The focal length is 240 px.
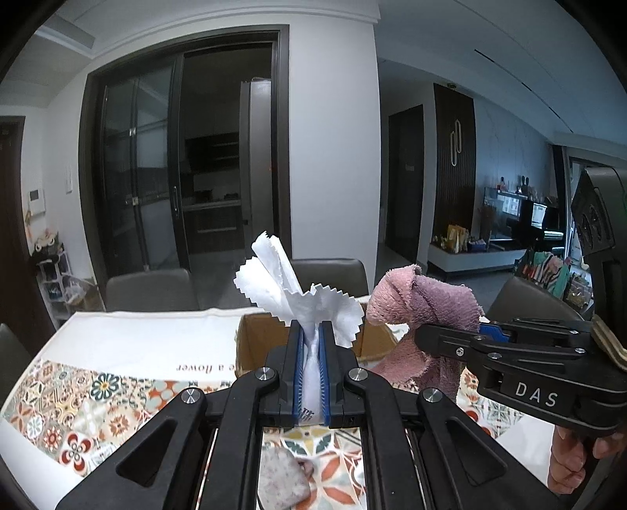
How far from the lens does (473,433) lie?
4.5cm

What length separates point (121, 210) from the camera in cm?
129.7

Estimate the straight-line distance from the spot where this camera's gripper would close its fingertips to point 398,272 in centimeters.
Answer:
6.5

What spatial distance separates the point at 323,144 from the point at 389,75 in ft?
7.535

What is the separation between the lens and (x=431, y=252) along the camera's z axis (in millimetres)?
2494

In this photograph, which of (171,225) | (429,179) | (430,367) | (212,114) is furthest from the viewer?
(212,114)

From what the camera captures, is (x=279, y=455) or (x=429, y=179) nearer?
(x=279, y=455)

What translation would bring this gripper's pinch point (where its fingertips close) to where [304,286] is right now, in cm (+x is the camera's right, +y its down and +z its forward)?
(-2.0, 2.7, 63.3)

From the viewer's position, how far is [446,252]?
7.354 feet

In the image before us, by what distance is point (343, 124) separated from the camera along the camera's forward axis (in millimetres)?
1277

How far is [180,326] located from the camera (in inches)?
23.45

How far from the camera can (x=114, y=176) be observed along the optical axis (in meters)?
1.194

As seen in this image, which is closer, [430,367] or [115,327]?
[430,367]

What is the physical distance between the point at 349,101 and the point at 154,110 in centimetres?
127.7

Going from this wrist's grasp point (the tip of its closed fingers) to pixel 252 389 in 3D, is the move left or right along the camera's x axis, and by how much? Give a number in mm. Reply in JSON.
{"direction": "left", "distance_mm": 19}

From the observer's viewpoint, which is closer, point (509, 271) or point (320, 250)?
point (320, 250)

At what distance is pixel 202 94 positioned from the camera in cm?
251.9

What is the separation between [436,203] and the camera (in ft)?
7.764

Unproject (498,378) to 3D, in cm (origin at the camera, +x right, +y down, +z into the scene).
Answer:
(7.9, 4.7, 7.0)

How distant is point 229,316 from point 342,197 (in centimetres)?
106.4

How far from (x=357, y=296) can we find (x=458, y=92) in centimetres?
290.5

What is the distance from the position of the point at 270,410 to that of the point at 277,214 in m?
1.464

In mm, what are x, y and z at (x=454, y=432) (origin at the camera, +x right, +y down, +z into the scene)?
(44, 50, 50)

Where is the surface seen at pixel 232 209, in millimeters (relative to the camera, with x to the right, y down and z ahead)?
(-1079, -792, 3146)

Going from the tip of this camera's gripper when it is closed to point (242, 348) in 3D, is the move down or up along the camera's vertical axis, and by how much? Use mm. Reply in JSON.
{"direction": "down", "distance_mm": 93}

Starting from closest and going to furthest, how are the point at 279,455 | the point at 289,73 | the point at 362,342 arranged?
1. the point at 279,455
2. the point at 362,342
3. the point at 289,73

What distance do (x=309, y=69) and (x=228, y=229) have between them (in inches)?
98.37
